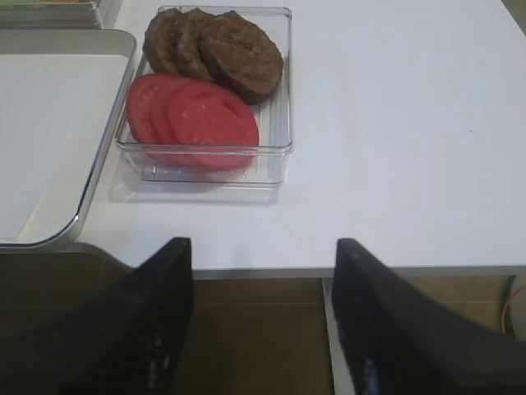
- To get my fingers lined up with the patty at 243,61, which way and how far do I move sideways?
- 1.7cm to the left
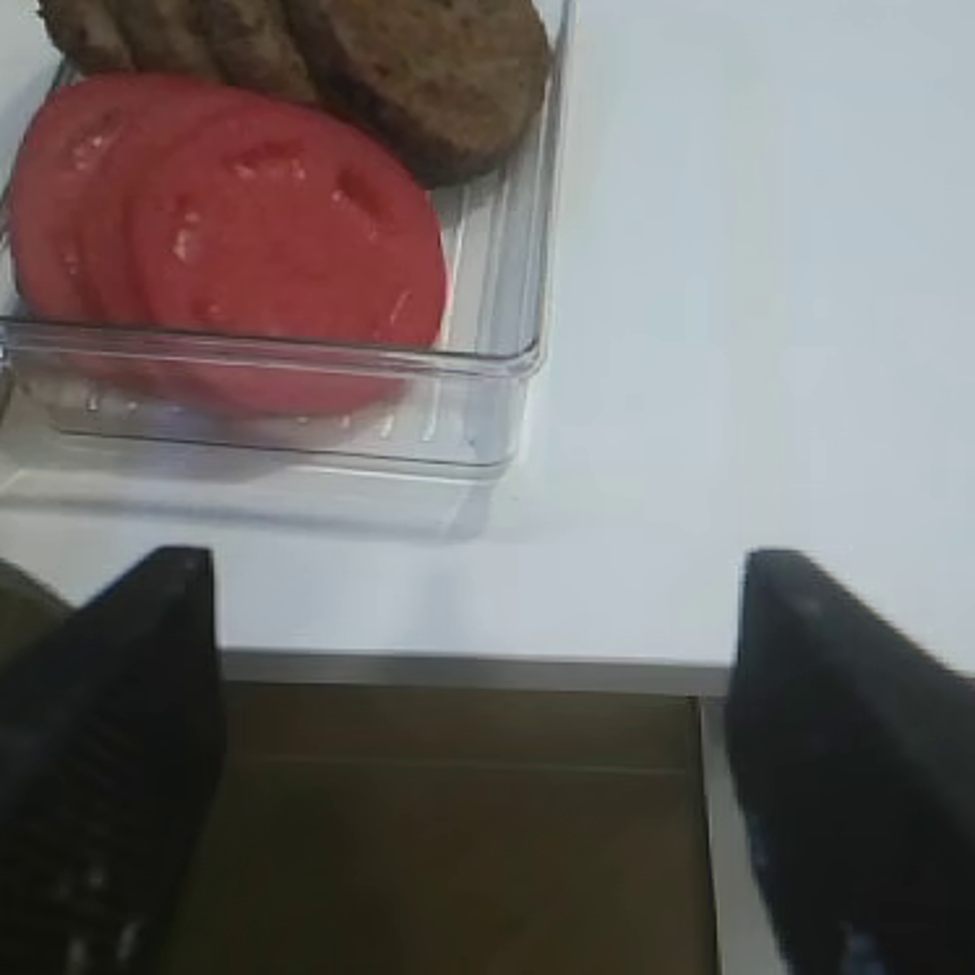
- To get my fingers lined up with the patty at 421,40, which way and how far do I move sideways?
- 1.6cm to the left
